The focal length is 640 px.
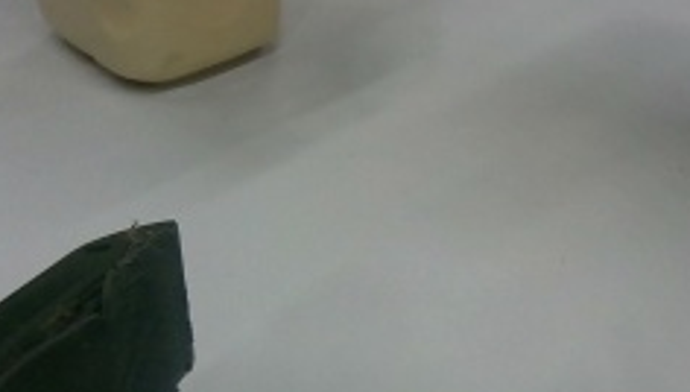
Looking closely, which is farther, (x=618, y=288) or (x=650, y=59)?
(x=650, y=59)

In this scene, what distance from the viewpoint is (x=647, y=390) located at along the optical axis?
0.569ft

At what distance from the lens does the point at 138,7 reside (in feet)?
0.82

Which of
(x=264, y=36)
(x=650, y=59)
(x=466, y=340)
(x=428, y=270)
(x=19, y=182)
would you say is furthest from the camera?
(x=650, y=59)

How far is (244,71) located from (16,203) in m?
0.11

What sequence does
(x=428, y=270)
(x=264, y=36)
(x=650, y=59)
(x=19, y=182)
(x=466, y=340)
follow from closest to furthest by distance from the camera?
(x=466, y=340) < (x=428, y=270) < (x=19, y=182) < (x=264, y=36) < (x=650, y=59)

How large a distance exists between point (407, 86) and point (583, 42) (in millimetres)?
116

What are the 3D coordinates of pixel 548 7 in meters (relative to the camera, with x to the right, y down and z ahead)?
(0.121, -0.112, 0.367)

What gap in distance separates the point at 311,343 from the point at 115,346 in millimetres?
114

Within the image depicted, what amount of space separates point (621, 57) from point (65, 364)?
1.076 ft

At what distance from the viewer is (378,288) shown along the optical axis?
0.20 m

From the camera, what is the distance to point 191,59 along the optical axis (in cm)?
27.4

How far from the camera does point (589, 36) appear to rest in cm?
34.3

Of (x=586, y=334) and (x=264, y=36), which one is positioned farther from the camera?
(x=264, y=36)

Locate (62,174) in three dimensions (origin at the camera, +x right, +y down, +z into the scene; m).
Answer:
(-0.096, -0.007, 0.236)

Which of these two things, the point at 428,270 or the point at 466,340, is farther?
the point at 428,270

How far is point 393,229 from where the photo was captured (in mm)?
221

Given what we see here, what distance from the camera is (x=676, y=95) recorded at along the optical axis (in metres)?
0.30

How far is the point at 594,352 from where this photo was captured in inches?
7.24

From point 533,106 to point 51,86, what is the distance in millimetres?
203

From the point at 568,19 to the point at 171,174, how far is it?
0.803 feet

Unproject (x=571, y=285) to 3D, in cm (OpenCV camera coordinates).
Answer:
(7.6, 3.0, 20.4)

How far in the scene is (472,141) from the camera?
10.32 inches
